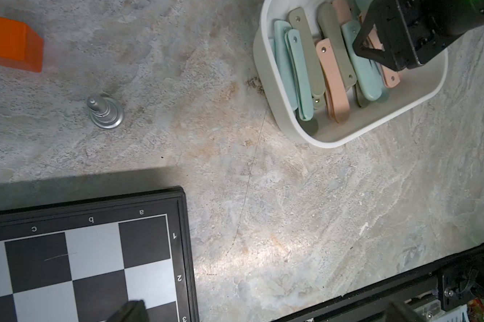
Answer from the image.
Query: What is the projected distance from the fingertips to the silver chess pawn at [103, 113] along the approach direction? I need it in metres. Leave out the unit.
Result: 0.149
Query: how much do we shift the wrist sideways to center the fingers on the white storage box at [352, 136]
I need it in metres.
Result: 0.098 right
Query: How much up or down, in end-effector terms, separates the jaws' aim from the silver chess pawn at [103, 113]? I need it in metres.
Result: 0.036 up
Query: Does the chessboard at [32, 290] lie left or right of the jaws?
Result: left
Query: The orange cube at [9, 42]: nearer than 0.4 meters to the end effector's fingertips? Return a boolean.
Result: true
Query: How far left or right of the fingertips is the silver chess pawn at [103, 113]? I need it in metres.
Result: 0.138 left
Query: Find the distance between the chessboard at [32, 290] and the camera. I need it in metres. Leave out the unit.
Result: 0.195
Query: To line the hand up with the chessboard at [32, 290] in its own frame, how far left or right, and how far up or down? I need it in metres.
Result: 0.185 left, 0.078 down
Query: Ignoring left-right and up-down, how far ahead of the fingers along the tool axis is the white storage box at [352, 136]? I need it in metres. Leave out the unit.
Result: 0.191
